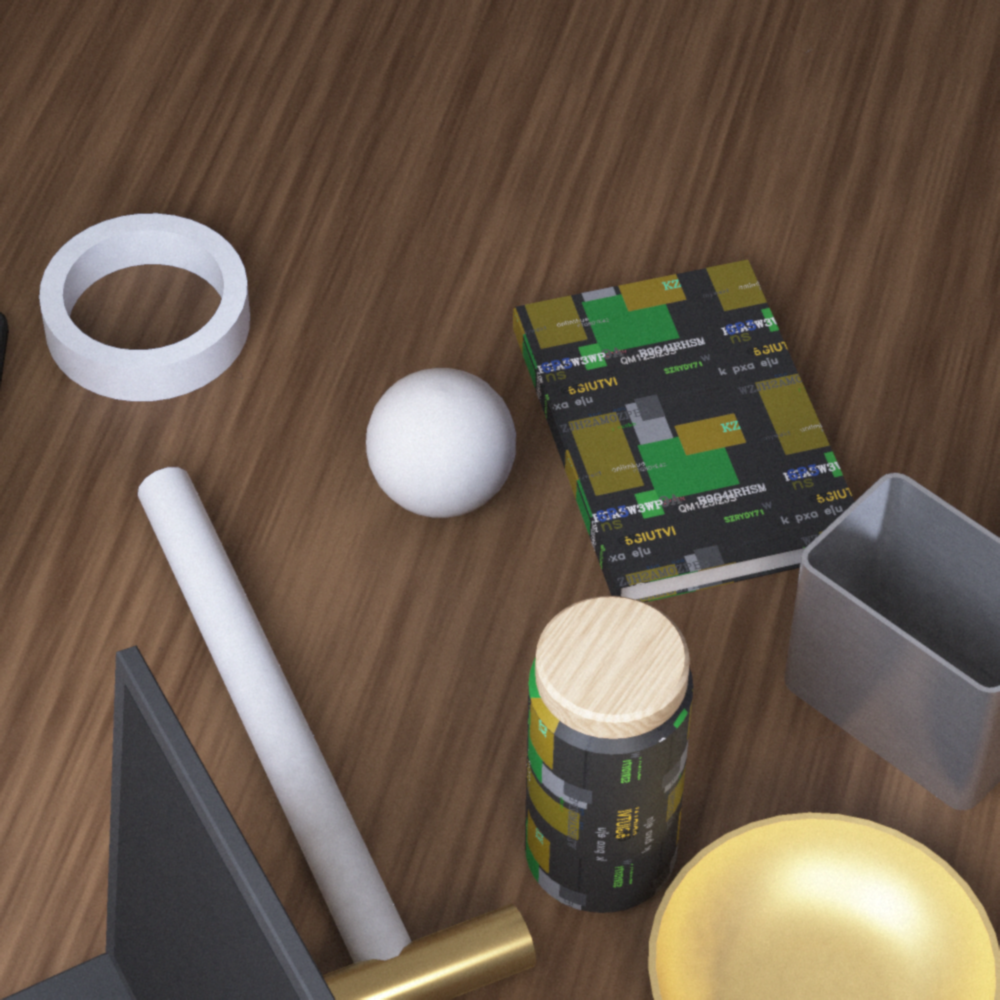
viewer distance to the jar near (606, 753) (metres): 1.13
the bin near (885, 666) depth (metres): 1.23
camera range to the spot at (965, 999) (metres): 1.19
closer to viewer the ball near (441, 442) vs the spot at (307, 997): spot at (307, 997)
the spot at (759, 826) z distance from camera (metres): 1.22
